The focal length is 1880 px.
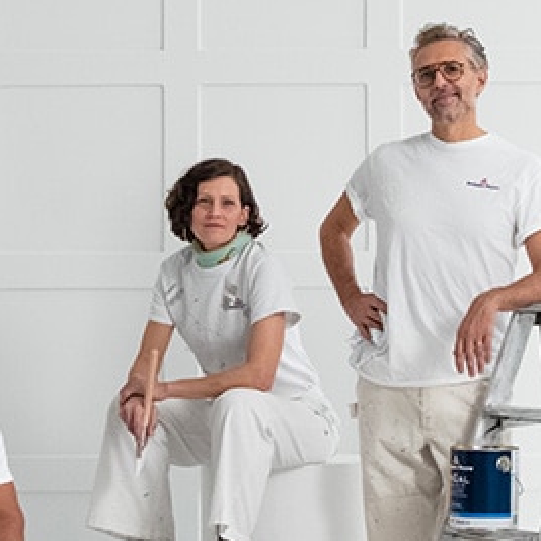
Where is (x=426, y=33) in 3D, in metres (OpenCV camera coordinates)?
(0.37, -0.57, 4.52)

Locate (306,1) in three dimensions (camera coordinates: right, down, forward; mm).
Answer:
(111, -821, 5738)

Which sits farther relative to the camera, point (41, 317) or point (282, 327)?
point (41, 317)

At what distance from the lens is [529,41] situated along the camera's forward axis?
571 centimetres

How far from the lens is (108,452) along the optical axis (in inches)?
183

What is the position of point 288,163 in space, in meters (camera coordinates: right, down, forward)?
(0.06, -0.33, 5.70)

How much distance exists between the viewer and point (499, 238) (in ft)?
14.7

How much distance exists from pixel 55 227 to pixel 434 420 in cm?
168

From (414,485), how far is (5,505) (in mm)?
1063

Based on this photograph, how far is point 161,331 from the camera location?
4807 mm

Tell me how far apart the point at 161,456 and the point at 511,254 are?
1.00 metres

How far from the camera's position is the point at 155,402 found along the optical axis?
463 cm

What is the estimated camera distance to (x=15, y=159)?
5715 millimetres

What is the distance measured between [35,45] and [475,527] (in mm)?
2319

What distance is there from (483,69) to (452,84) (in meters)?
0.09

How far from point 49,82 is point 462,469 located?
2.14 metres

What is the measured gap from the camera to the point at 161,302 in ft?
16.0

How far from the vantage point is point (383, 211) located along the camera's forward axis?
4590 mm

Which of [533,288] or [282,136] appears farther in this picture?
[282,136]

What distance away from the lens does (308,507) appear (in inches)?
184

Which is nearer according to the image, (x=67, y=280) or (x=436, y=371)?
(x=436, y=371)
